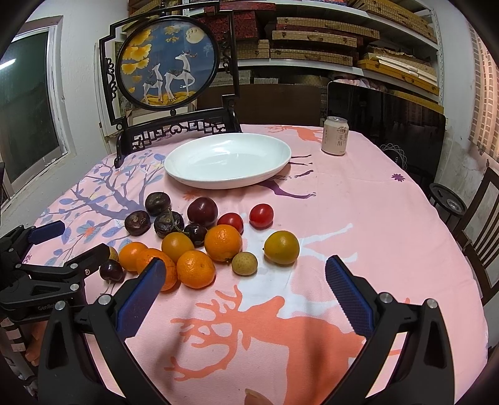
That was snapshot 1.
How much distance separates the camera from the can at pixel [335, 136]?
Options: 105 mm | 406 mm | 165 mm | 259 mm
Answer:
406 mm
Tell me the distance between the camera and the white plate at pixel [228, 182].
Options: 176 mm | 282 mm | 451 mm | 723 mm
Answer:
282 mm
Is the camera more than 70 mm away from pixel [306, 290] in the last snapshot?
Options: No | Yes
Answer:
Yes
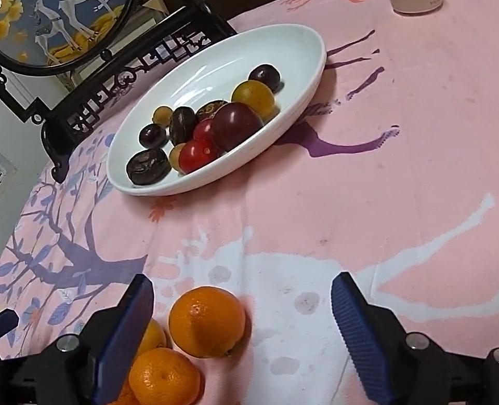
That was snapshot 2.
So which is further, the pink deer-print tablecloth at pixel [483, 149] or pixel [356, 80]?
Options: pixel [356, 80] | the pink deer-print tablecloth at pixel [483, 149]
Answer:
pixel [356, 80]
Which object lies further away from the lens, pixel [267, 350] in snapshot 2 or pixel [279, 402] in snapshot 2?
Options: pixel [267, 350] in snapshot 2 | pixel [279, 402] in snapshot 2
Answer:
pixel [267, 350] in snapshot 2
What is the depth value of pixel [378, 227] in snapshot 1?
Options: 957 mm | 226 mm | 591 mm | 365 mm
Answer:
226 mm
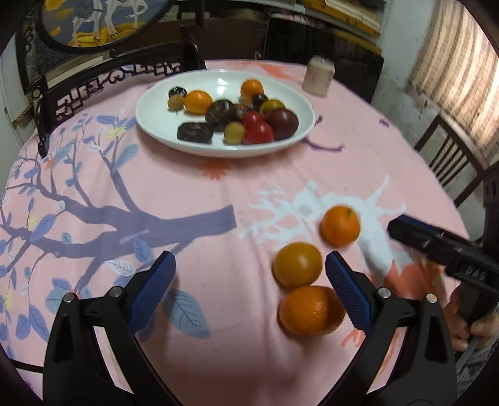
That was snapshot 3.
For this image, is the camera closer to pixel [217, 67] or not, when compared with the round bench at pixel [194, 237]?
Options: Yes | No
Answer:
No
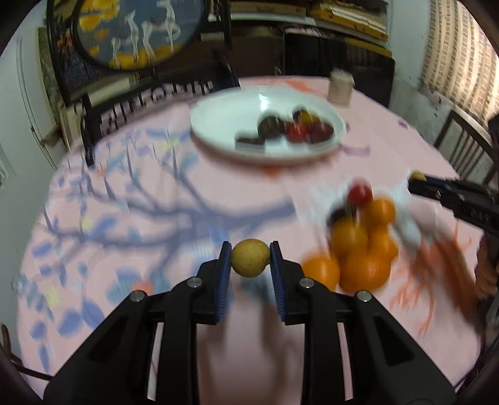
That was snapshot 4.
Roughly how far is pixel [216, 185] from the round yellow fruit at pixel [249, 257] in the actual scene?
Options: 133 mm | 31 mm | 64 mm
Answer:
133 mm
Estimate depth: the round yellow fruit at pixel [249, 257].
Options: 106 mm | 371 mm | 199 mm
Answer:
106 mm
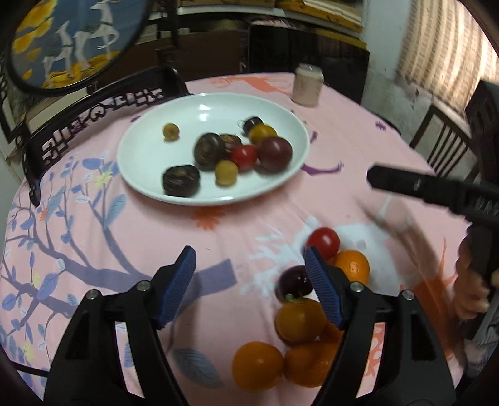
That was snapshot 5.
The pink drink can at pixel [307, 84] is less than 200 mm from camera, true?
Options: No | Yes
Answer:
No
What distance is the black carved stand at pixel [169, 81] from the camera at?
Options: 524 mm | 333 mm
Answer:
333 mm
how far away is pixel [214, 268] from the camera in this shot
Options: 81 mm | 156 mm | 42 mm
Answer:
156 mm
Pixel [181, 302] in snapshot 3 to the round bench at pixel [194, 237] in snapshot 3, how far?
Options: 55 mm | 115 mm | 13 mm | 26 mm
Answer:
55 mm
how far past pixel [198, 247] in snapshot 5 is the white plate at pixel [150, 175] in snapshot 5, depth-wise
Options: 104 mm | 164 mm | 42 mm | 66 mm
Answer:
42 mm
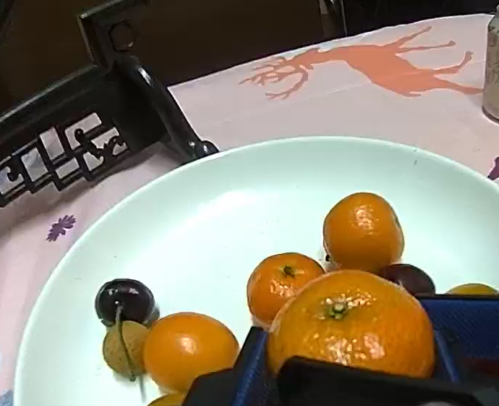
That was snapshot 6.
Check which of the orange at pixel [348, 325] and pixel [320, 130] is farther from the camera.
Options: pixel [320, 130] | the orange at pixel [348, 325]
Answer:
pixel [320, 130]
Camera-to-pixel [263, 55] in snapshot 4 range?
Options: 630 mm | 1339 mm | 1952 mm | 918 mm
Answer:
918 mm
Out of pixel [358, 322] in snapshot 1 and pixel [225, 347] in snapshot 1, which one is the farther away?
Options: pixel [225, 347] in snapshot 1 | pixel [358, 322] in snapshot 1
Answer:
pixel [225, 347] in snapshot 1
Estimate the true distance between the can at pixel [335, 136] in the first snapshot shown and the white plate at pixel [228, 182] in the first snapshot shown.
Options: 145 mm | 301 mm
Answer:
301 mm
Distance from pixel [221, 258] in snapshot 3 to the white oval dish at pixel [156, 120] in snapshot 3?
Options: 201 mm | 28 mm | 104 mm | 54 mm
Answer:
201 mm
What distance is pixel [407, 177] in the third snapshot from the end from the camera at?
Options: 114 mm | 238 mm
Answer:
238 mm
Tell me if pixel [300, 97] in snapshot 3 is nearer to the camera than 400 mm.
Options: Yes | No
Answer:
Yes
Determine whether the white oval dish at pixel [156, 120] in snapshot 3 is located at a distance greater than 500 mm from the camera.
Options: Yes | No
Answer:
No
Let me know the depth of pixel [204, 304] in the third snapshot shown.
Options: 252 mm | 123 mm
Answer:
123 mm
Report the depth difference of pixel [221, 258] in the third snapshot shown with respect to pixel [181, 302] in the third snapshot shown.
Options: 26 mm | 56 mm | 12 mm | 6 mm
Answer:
26 mm
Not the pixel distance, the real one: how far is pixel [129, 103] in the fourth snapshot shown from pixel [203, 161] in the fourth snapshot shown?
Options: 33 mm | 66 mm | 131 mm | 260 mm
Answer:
260 mm
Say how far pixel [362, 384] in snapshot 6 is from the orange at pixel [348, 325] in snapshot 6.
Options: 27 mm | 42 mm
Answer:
27 mm
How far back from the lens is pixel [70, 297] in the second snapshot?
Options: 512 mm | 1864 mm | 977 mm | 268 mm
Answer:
268 mm
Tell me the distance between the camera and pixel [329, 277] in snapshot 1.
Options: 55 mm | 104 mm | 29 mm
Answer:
104 mm
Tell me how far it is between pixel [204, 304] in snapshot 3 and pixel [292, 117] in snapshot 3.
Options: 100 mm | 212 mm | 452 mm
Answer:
212 mm
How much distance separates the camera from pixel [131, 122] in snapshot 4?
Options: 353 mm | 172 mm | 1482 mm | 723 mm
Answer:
353 mm
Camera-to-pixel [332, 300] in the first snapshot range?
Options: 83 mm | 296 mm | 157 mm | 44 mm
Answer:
157 mm
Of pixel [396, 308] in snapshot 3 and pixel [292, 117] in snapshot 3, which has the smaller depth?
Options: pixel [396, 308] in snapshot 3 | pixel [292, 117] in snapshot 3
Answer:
pixel [396, 308] in snapshot 3
